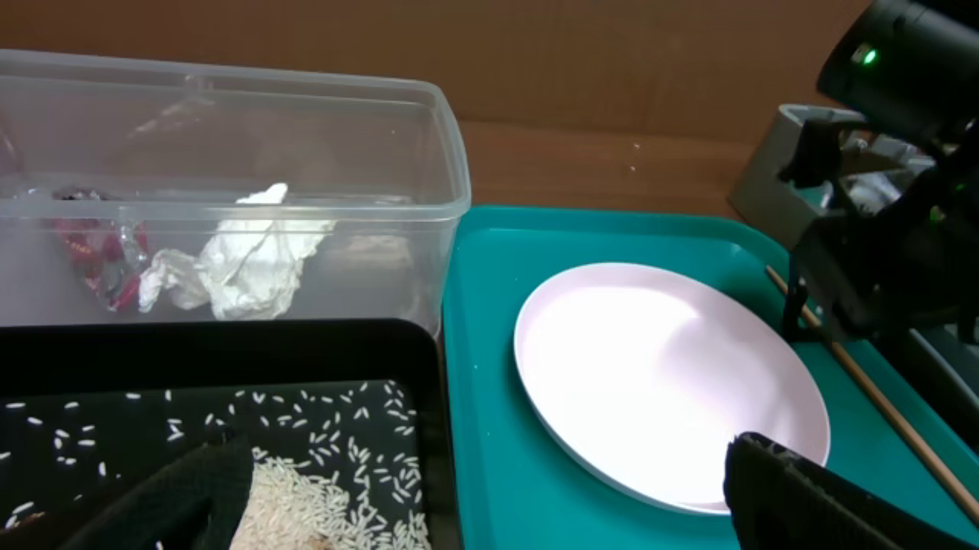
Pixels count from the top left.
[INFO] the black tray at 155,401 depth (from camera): 25.5 cm
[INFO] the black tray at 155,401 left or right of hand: left
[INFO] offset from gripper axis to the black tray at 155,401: 17.4 cm left; 9.8 cm down
